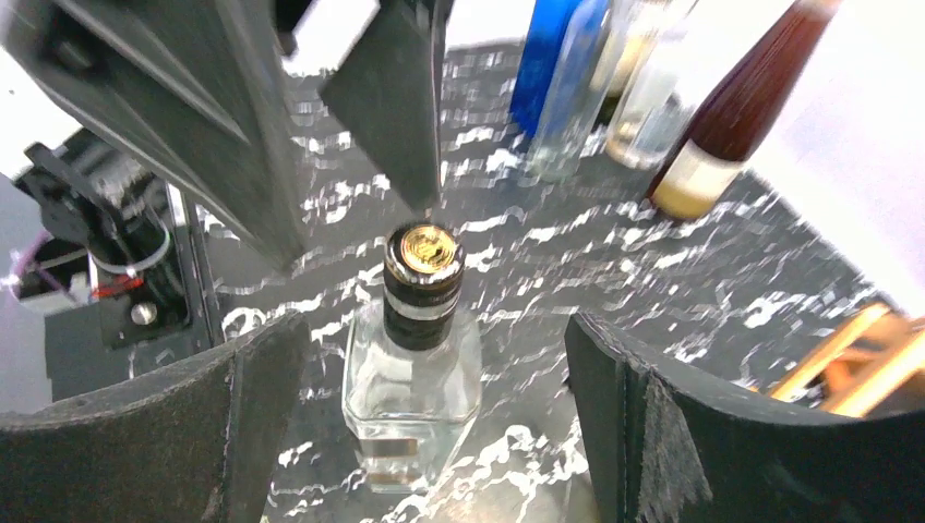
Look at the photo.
What's the z-distance of the bottle seen at (733, 119) from the camera? I need it in millimetres. Digits only. Answer: 457
How much do the fingers need to go left or right to get in line with the bottle seen at (733, 119)? I need it in millimetres. Digits only. Use signs: + is right. Answer: 275
